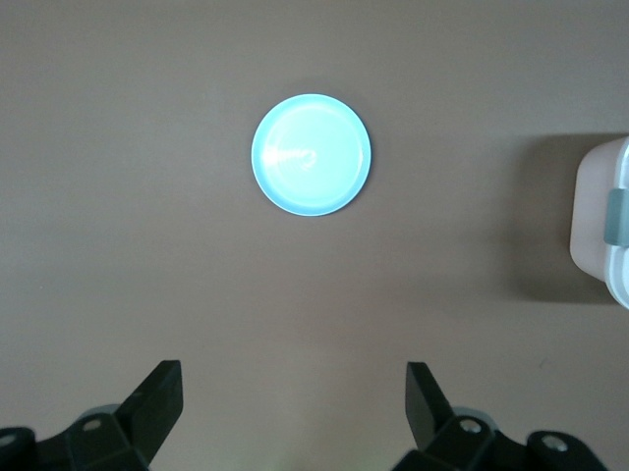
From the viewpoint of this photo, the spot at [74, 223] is 66.6 cm away.
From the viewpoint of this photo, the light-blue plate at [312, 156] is 60.1 cm away.
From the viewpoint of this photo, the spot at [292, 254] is 63.3 cm away.
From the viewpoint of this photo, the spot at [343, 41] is 57.9 cm away.
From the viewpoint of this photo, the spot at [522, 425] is 63.1 cm away.
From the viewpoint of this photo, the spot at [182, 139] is 62.6 cm away.
